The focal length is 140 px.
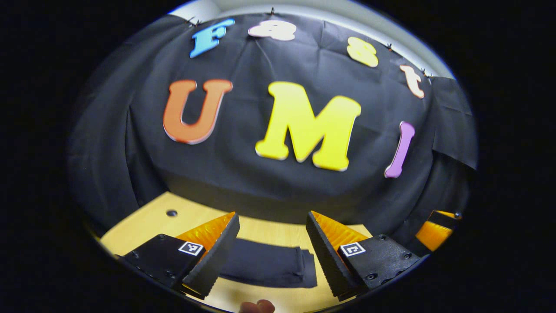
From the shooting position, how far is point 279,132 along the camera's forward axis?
42.8 cm

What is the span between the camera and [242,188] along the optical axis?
478 mm

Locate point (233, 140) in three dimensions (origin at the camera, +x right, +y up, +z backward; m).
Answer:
(-0.146, 0.069, -0.445)

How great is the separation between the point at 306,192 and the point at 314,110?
0.320 metres

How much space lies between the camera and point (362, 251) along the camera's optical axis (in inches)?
2.00

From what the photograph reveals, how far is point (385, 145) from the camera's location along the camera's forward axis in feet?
1.489

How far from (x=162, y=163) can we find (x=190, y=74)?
0.457 metres

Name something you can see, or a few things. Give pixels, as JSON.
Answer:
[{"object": "tabletop", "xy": [143, 224]}]

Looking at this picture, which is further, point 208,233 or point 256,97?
point 256,97

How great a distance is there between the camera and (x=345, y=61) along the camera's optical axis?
14.96 inches

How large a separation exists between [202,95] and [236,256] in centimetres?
65.5

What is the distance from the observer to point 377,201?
0.483 meters

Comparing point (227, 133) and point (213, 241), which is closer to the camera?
point (213, 241)

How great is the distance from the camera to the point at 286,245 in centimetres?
43.4

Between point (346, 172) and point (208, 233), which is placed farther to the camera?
point (346, 172)

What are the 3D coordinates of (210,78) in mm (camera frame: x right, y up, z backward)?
(-263, 361, -414)

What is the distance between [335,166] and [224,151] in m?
0.390

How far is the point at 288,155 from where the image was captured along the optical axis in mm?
444
